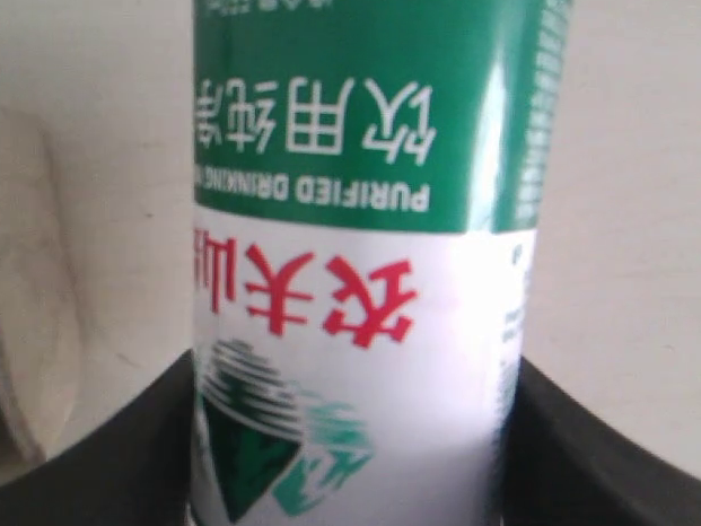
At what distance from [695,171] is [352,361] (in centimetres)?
12.4

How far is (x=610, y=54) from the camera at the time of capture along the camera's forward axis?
0.141 metres

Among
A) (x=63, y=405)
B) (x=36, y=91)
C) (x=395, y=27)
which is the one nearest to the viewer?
(x=395, y=27)

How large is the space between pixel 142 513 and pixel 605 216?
132mm

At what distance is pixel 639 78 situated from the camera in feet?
0.469

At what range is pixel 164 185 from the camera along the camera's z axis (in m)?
0.143

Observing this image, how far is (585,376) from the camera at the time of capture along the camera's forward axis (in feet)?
0.543

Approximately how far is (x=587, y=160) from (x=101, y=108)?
0.126m

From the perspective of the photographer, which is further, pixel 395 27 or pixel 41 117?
pixel 41 117

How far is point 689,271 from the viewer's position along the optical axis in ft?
0.521

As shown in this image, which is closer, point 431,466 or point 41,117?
point 431,466

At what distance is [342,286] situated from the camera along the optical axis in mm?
77

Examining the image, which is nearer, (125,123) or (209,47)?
(209,47)

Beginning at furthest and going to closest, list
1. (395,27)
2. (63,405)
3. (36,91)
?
(63,405) → (36,91) → (395,27)

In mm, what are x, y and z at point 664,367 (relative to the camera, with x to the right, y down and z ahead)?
(92, 31, 166)

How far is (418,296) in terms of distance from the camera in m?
0.079

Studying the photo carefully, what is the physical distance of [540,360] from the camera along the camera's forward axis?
0.536 ft

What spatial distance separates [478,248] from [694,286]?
11.3 centimetres

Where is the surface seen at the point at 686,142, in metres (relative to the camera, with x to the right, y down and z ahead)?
(0.090, -0.032, 0.149)

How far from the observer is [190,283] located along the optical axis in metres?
0.150

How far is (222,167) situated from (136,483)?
0.045 meters

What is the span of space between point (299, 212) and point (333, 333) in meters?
0.018

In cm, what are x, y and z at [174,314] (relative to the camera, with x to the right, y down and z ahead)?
(-4.8, 1.4, 15.2)
